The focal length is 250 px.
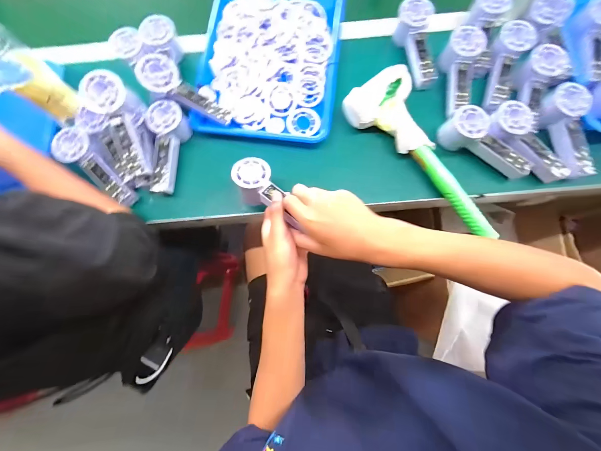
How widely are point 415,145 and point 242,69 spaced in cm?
34.1

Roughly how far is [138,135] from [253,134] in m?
0.192

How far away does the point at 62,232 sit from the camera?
0.911 feet

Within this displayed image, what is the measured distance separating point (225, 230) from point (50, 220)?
0.889m

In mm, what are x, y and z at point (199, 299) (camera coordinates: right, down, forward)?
(-252, 184, 630)

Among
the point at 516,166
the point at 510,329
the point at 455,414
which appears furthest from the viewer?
the point at 516,166

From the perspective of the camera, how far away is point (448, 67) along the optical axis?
47.3 centimetres

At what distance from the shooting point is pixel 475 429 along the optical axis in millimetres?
204

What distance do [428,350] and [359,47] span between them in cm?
73.9

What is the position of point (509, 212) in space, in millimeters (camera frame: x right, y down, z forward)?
(686, -41, 830)

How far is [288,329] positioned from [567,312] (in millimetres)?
298

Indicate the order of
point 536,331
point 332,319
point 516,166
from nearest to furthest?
point 536,331 → point 516,166 → point 332,319

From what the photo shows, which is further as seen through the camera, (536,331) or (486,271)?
(486,271)

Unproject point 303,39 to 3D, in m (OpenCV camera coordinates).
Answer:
(0.006, -0.354, 0.480)

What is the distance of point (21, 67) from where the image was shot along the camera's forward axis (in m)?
0.366

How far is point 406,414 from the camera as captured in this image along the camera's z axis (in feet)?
0.848

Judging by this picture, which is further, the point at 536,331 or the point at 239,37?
the point at 239,37

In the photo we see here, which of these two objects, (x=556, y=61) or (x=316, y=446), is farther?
(x=556, y=61)

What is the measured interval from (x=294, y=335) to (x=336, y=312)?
0.208 metres

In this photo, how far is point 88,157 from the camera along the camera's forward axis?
1.406 ft

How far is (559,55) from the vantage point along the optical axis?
0.433 m

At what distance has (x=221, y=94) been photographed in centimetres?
48.8

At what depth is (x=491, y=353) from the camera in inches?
11.70
